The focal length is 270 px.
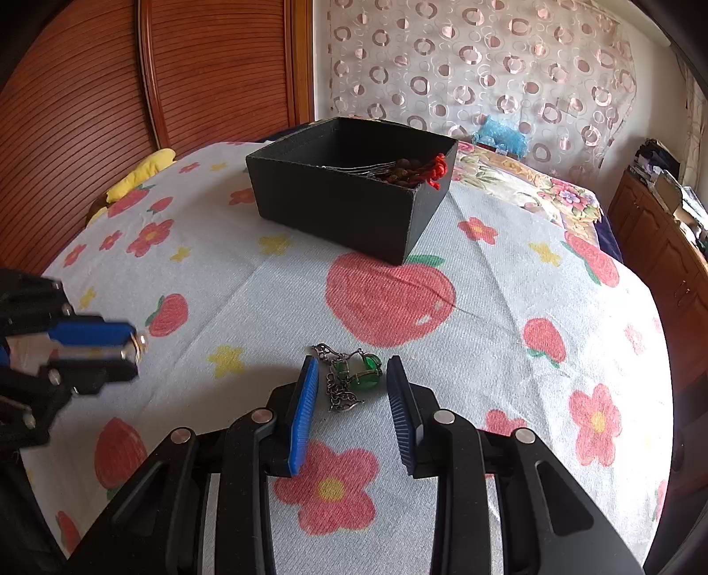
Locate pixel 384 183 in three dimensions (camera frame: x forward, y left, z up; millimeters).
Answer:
(136, -17, 61)

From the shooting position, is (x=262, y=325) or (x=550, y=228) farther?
(x=550, y=228)

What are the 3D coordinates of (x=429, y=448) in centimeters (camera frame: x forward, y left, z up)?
(6.9, -2.2, -4.4)

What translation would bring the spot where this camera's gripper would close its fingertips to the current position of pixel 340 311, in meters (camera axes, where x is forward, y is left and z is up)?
(0.023, 0.008, 0.029)

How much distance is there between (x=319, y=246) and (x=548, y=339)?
16.7cm

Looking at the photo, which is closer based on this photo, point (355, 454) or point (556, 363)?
point (355, 454)

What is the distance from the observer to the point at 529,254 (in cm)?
18.8

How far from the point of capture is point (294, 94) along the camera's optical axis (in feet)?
3.456

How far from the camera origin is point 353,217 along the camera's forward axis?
0.535ft

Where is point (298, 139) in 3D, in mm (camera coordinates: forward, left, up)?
(205, 48, 138)

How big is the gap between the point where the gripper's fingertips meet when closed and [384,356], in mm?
17

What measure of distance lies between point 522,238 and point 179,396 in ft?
0.905

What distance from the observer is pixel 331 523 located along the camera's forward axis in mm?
83

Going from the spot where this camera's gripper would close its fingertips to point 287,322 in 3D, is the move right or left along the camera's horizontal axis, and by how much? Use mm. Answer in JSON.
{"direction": "left", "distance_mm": 37}

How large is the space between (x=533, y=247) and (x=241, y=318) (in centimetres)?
23.1

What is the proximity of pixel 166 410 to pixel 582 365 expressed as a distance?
0.246m

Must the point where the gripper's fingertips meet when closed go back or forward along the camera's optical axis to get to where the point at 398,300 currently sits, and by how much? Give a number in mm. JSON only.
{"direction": "forward", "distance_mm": 28}

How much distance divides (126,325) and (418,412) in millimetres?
152

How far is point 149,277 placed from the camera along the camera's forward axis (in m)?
0.171

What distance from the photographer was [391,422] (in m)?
0.113

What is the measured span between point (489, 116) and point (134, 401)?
2138 millimetres

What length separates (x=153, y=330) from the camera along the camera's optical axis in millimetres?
141

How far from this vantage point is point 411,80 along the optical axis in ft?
4.750

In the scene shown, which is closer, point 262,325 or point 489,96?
point 262,325

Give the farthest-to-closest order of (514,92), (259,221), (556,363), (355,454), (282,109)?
1. (514,92)
2. (282,109)
3. (259,221)
4. (556,363)
5. (355,454)

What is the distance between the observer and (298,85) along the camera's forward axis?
1.019m

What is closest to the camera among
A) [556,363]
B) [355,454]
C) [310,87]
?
[355,454]
